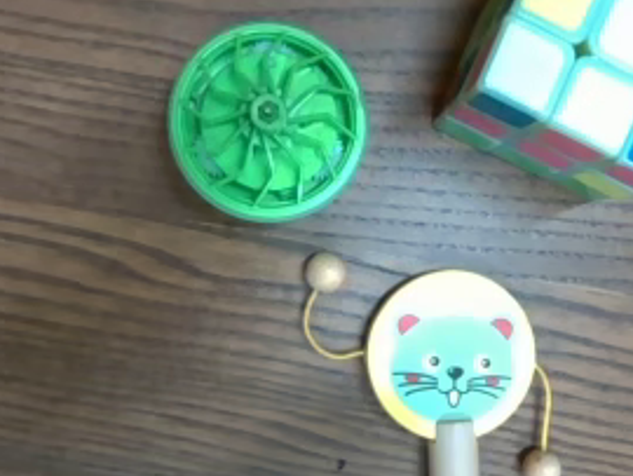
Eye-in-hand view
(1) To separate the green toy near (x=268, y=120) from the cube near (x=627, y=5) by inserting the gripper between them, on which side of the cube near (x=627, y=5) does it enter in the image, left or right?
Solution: Left
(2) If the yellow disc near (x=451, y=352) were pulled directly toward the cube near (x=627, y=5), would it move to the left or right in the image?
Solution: Right
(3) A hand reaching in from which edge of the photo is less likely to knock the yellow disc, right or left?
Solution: Left
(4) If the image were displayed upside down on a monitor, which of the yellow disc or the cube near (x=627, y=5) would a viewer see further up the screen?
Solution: The yellow disc
